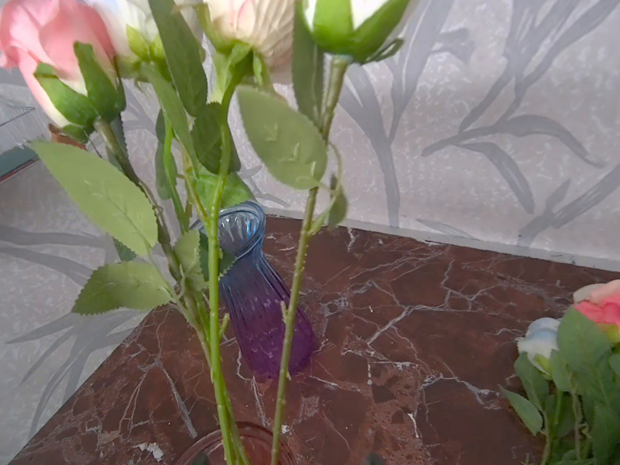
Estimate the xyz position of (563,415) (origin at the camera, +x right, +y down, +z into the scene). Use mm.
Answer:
(248, 170, 368)

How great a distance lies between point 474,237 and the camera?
62.1cm

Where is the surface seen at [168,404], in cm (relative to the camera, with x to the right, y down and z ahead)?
(-21.2, 24.0, 50.9)

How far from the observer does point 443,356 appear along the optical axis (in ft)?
1.524

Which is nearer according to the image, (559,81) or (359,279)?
(559,81)

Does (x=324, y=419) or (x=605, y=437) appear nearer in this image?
(x=605, y=437)

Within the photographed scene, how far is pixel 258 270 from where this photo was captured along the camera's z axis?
41.3 centimetres

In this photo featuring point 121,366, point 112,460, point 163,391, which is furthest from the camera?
point 121,366

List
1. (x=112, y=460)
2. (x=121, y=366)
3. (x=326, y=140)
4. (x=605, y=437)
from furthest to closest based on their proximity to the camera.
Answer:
(x=121, y=366), (x=112, y=460), (x=605, y=437), (x=326, y=140)

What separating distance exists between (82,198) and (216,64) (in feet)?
0.309

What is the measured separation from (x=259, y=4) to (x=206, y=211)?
0.093 meters

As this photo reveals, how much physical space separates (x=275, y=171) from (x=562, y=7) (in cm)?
41.8

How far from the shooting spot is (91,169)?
170 mm

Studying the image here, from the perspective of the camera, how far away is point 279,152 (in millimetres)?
158

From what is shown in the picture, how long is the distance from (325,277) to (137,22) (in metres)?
0.484

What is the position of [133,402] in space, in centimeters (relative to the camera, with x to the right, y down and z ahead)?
(-27.4, 24.8, 52.6)

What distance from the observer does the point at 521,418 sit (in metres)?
0.383

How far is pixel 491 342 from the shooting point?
46.5 cm

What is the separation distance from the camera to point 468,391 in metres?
0.425

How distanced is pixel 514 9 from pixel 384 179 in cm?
27.7

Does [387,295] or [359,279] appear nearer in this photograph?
[387,295]

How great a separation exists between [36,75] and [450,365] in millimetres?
473

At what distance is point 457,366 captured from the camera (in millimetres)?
451
